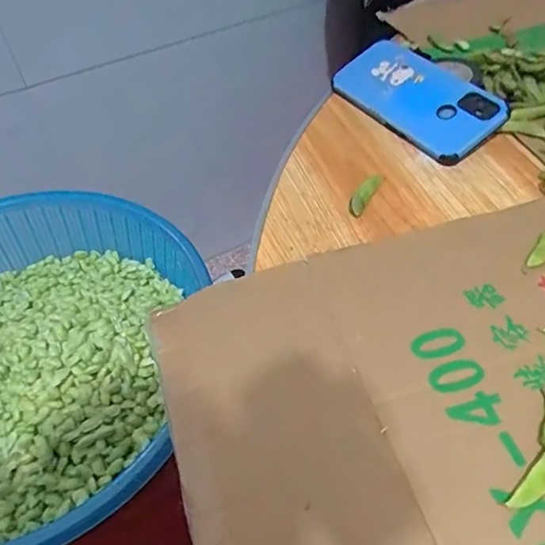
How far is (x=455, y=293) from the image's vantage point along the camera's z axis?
1.160 feet

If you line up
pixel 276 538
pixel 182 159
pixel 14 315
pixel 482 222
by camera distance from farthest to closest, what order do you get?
1. pixel 182 159
2. pixel 14 315
3. pixel 482 222
4. pixel 276 538

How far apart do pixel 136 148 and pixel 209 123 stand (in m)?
0.179

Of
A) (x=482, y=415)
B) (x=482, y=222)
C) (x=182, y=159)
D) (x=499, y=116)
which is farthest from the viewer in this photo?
(x=182, y=159)

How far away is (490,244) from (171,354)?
24.0 centimetres

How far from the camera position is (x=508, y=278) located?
357 mm

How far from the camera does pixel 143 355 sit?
0.508m

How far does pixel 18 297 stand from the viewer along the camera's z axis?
618 mm

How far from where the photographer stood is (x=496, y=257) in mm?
369

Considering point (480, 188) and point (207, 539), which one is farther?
point (480, 188)

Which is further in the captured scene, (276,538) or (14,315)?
(14,315)

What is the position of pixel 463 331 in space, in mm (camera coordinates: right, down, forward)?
(123, 38, 335)

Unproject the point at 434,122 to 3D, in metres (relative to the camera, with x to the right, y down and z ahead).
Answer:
(0.144, -0.133, 0.459)

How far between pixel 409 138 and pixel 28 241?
0.469 metres

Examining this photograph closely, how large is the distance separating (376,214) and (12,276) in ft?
1.570

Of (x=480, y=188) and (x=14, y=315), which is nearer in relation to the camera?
(x=480, y=188)

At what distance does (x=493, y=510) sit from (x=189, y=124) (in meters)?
1.063

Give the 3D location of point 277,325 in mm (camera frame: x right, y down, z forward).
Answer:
(3, 34, 332)

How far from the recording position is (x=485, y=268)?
36.4 cm

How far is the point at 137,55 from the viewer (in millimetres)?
894

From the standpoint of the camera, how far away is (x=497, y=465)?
28.1 centimetres

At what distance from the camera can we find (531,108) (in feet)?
1.547

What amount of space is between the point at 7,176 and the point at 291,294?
1.054 m
